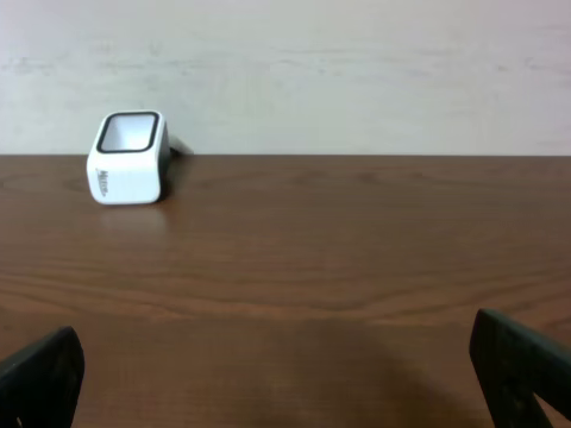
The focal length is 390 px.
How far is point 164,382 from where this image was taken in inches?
10.67

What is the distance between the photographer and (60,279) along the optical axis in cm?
36.1

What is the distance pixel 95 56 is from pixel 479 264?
56.5 centimetres

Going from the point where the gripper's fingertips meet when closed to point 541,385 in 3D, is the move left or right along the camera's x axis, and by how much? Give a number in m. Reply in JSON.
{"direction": "right", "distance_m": 0.053}

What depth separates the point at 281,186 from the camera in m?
0.525

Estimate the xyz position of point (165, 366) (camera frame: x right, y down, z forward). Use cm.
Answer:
(-8.9, 11.3, 28.2)

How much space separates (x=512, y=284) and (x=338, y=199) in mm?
210

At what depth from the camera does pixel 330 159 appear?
59.4cm

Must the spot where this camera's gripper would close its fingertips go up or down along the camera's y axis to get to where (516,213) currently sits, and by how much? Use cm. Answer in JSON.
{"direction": "up", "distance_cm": 3.5}

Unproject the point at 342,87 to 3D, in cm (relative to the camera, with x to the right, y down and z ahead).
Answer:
(8.0, -18.2, 55.8)

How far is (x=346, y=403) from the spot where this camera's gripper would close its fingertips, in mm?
194

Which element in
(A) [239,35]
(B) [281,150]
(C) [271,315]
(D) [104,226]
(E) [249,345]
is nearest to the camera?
(E) [249,345]

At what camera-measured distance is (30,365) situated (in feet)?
0.242

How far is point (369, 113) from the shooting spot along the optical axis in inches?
22.69

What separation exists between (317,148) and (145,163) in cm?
26.8

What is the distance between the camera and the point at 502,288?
1.165 feet

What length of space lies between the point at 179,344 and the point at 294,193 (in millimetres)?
261

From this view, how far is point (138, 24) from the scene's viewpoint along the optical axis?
1.706 ft

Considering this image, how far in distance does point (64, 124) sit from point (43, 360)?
24.64 inches

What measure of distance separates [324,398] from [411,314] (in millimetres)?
110

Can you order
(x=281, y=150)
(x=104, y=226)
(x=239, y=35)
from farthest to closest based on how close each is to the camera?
(x=281, y=150) → (x=239, y=35) → (x=104, y=226)

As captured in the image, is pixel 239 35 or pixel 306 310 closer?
pixel 306 310

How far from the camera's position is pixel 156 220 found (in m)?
0.452

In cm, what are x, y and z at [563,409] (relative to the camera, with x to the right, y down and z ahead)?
(4.9, 3.4, 7.0)

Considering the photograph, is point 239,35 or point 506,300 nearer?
point 506,300

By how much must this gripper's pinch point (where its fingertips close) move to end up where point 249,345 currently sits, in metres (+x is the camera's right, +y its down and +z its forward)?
(-0.024, 0.068, 0.204)

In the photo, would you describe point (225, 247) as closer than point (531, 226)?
Yes
